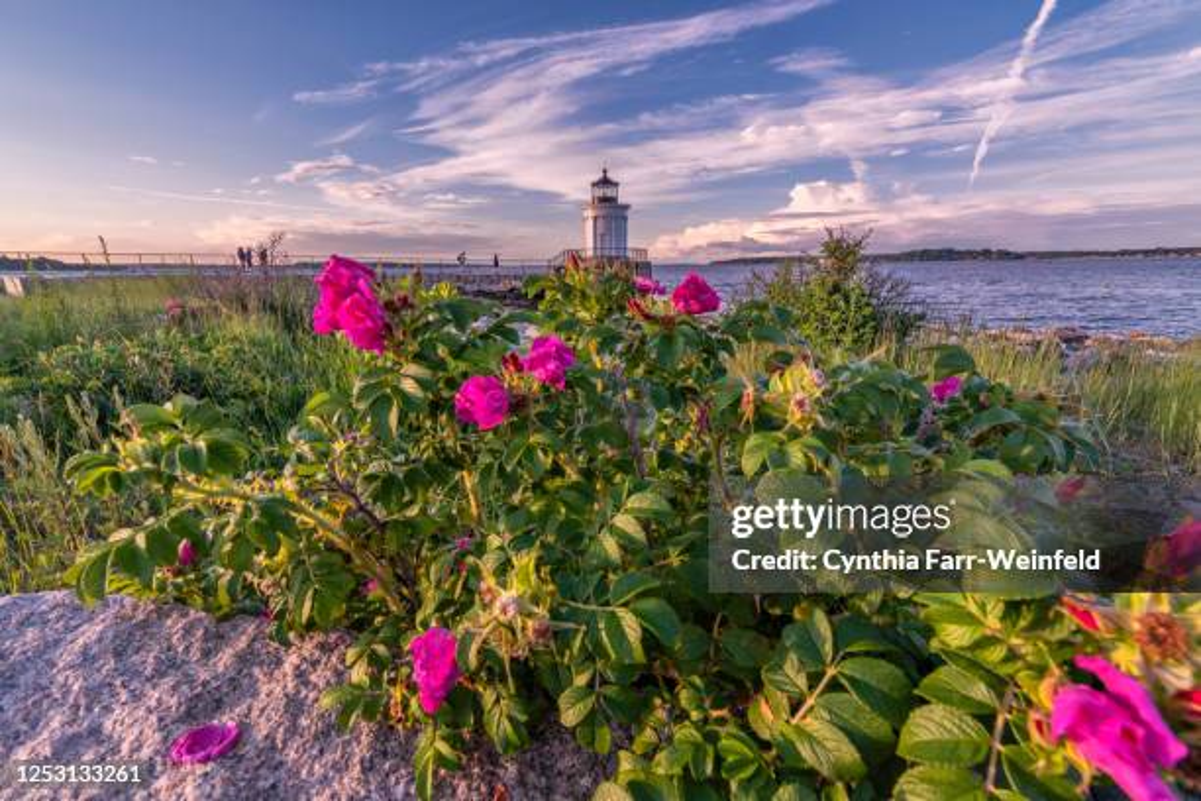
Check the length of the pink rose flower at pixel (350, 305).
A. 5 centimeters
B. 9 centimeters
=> B. 9 centimeters
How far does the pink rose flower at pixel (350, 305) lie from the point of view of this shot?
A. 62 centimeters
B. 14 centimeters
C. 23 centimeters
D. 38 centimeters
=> A. 62 centimeters
